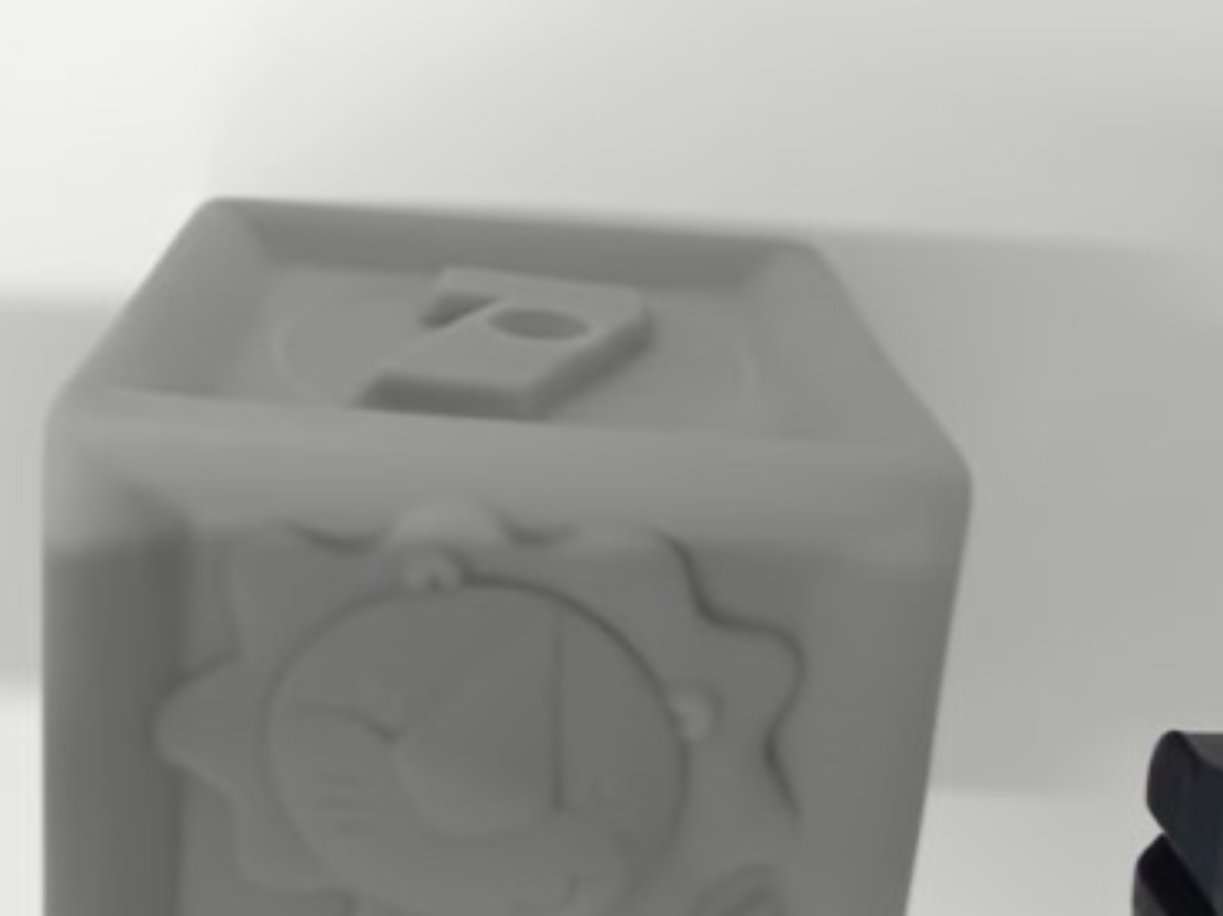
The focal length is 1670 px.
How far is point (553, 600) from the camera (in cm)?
10.1
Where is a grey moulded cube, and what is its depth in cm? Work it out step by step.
Position in the image: (507, 560)
Endpoints: (47, 658), (940, 658)
Span in pixels = 940 - 47 = 893 px
Actual span ~ 5.3 cm
Depth = focal length * actual span / span in pixels = 1670 * 5.3 / 893 = 9.9 cm
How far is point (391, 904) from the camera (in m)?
0.11
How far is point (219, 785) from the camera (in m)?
0.10
